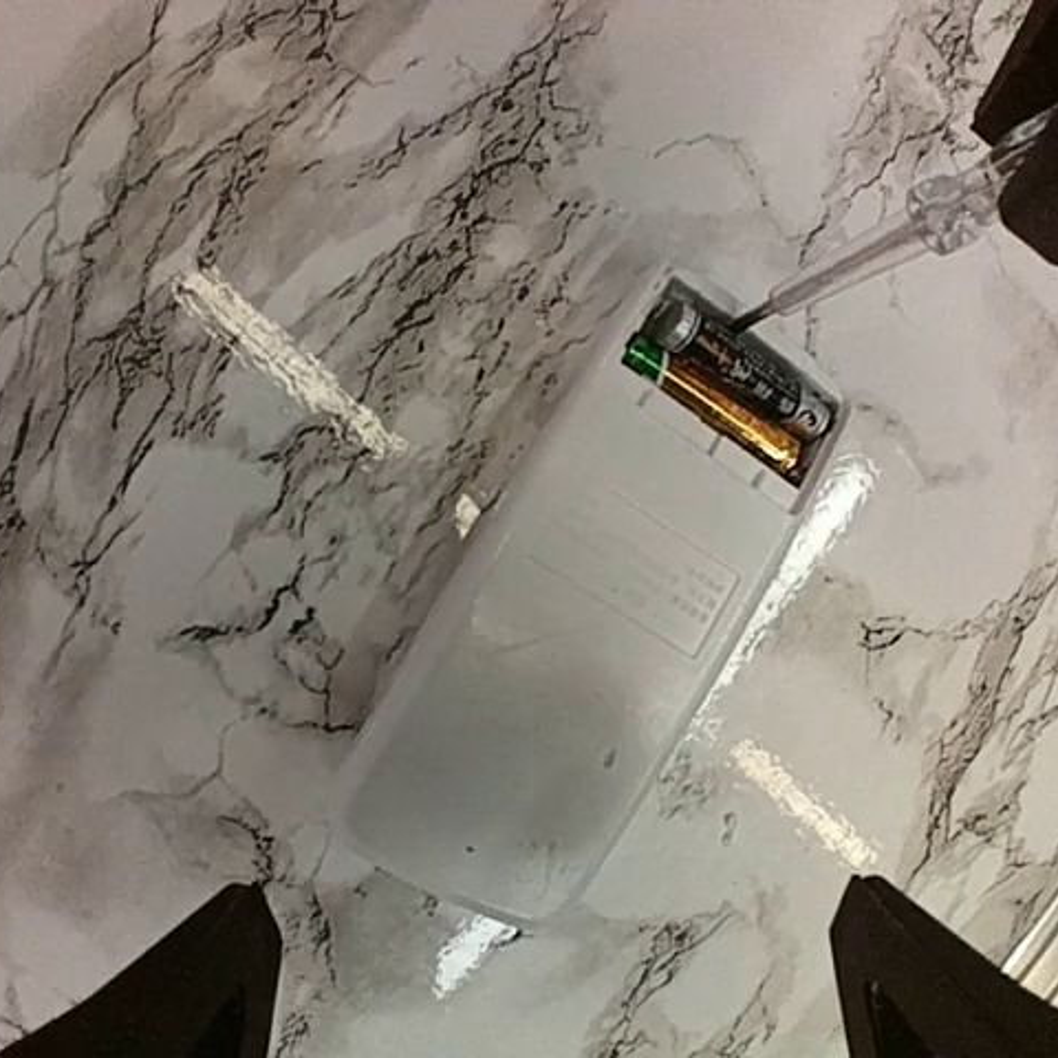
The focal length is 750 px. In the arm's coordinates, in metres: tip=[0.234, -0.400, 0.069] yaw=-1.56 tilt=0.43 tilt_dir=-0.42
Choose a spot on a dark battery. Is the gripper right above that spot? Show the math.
Dark battery: at (688, 331)
Spot straight below the gripper: (514, 820)
Offset right in the image: about 0.036 m
Offset up in the image: about 0.092 m
Image right, in the arm's axes = (cos(yaw), sin(yaw)) = (cos(-1.56), sin(-1.56)) = (0.011, -1.000)
Image up, in the arm's axes = (-sin(yaw), cos(yaw)) = (1.000, 0.011)
Move = offset right * image right + offset up * image up = 0.036 * (0.011, -1.000) + 0.092 * (1.000, 0.011) = (0.092, -0.035) m
New position = tip + move = (0.234, -0.400) + (0.092, -0.035) = (0.326, -0.435) m
Length of the move = sqrt(0.092^2 + (-0.035)^2) = 0.098 m
Lined up (within 0.02 m)? 0.098 >= 0.02, so no
